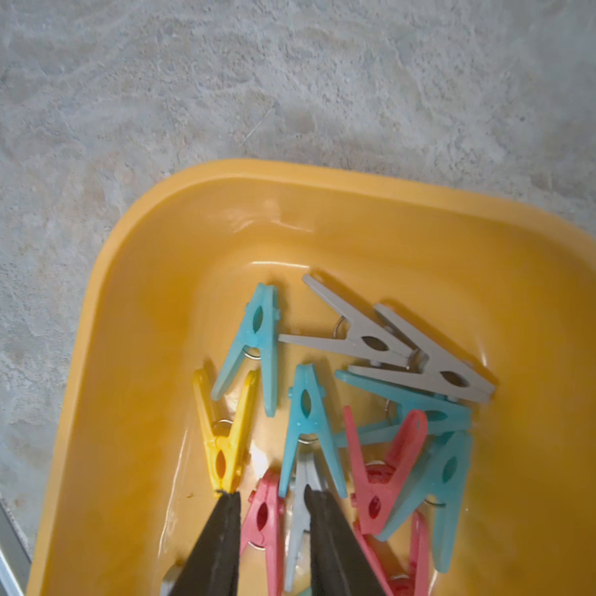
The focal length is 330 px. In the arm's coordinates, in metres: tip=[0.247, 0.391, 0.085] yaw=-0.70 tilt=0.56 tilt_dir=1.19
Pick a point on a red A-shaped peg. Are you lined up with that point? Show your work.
Red A-shaped peg: at (264, 515)
Going straight down, the gripper lands at: (299, 447)
Gap right in the image: about -0.016 m
Gap up in the image: about -0.031 m
Image right, in the arm's axes = (cos(yaw), sin(yaw)) = (cos(-0.70), sin(-0.70)) = (0.765, -0.644)
Image up, in the arm's axes = (-sin(yaw), cos(yaw)) = (0.644, 0.765)
Move = gap right * image right + gap up * image up = -0.016 * (0.765, -0.644) + (-0.031) * (0.644, 0.765) = (-0.032, -0.013) m
Target = tip + move = (0.247, 0.391) + (-0.032, -0.013) = (0.215, 0.378) m
Length of the move = sqrt((-0.032)^2 + (-0.013)^2) = 0.035 m
Lined up (within 0.02 m)? 0.035 >= 0.02, so no
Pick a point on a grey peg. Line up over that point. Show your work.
Grey peg: at (297, 521)
Going straight down, the gripper lands at: (299, 447)
Gap right in the image: about 0.000 m
Gap up in the image: about -0.030 m
Image right, in the arm's axes = (cos(yaw), sin(yaw)) = (cos(-0.70), sin(-0.70)) = (0.765, -0.644)
Image up, in the arm's axes = (-sin(yaw), cos(yaw)) = (0.644, 0.765)
Move = gap right * image right + gap up * image up = 0.000 * (0.765, -0.644) + (-0.030) * (0.644, 0.765) = (-0.019, -0.023) m
Target = tip + move = (0.247, 0.391) + (-0.019, -0.023) = (0.228, 0.368) m
Length of the move = sqrt((-0.019)^2 + (-0.023)^2) = 0.030 m
Already lined up (within 0.02 m)? 0.030 >= 0.02, so no
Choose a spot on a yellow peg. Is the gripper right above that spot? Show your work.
Yellow peg: at (225, 443)
Going straight down, the gripper lands at: (299, 447)
Gap right in the image: about -0.033 m
Gap up in the image: about -0.001 m
Image right, in the arm's axes = (cos(yaw), sin(yaw)) = (cos(-0.70), sin(-0.70)) = (0.765, -0.644)
Image up, in the arm's axes = (-sin(yaw), cos(yaw)) = (0.644, 0.765)
Move = gap right * image right + gap up * image up = -0.033 * (0.765, -0.644) + (-0.001) * (0.644, 0.765) = (-0.026, 0.020) m
Target = tip + move = (0.247, 0.391) + (-0.026, 0.020) = (0.221, 0.411) m
Length of the move = sqrt((-0.026)^2 + 0.020^2) = 0.033 m
Lined up (within 0.02 m)? 0.033 >= 0.02, so no
